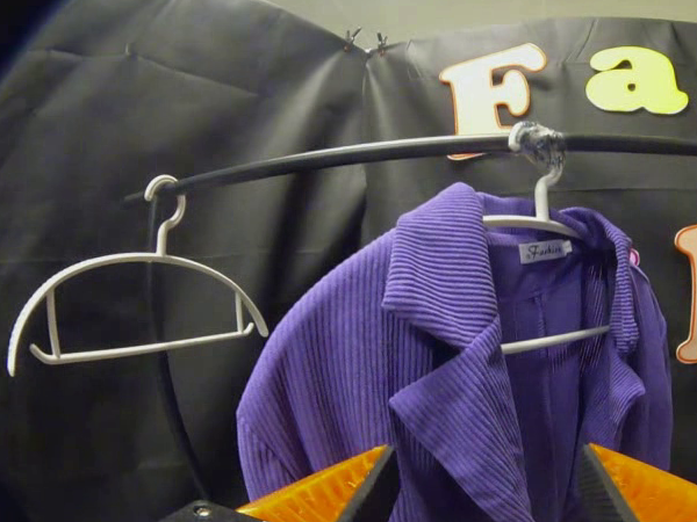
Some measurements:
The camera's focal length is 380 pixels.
Input: Tell me how far into the scene the purple shirt at x=458, y=414 sits, measured from the camera. Tell me briefly.
Output: Roughly 129 millimetres.
Input: Would you say the spot at x=350, y=113 is behind the spot at x=694, y=368, depth-wise, from the camera's view? Reply YES or NO.
Output: YES
Input: Please report the distance between the lens and the spot at x=619, y=394. Tell me briefly.
Output: About 177 millimetres from the camera.
